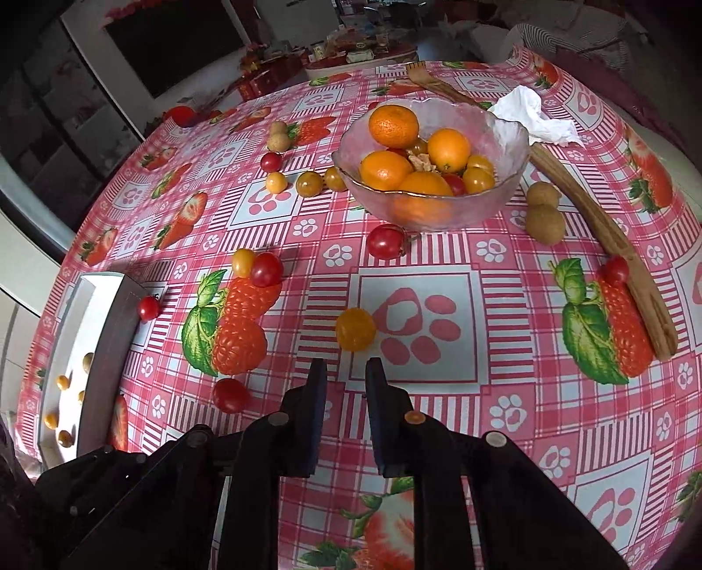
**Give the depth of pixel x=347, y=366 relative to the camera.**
about 13.6 centimeters

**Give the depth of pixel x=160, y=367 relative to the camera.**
about 17.2 centimeters

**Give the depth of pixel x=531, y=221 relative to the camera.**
about 13.0 centimeters

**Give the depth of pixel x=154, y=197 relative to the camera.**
about 34.3 centimeters

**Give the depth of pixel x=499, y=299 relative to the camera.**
about 12.8 centimeters

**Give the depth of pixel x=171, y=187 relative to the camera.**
about 33.3 centimeters

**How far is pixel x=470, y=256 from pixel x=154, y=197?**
about 45.8 centimeters

